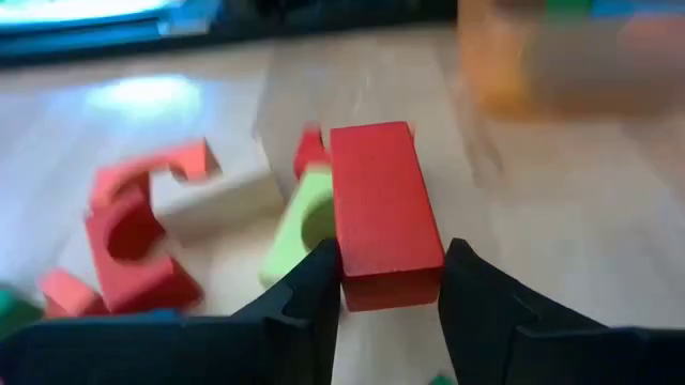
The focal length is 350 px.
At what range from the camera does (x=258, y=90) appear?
0.28 meters

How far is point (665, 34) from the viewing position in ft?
0.56

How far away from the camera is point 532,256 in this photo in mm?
159

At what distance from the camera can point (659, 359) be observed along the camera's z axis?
0.116 feet

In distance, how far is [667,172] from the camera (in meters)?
0.18

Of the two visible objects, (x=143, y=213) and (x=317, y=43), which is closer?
(x=143, y=213)

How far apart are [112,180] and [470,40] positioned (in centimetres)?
23.2

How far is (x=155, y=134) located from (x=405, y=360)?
0.23m

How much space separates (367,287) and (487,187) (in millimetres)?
118

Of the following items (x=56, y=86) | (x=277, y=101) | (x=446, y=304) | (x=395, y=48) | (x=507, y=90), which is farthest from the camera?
(x=56, y=86)

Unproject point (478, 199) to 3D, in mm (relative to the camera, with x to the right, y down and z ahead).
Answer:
(71, 2, 183)

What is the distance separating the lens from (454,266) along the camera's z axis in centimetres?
8.5

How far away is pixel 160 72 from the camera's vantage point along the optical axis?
0.31m

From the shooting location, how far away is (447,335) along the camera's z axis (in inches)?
3.54

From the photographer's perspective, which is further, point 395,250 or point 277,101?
point 277,101

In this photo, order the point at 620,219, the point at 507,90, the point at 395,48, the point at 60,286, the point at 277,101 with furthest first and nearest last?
the point at 395,48
the point at 277,101
the point at 507,90
the point at 620,219
the point at 60,286

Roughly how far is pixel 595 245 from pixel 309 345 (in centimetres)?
15.7

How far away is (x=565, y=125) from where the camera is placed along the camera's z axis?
21.1 cm

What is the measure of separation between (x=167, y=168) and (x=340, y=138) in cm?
10.9

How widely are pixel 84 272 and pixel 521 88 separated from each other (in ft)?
0.86

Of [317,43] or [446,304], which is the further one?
[317,43]

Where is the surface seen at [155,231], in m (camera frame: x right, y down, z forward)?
(-0.101, 0.019, 0.183)

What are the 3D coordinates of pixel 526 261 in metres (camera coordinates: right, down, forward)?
(0.083, 0.030, 0.158)
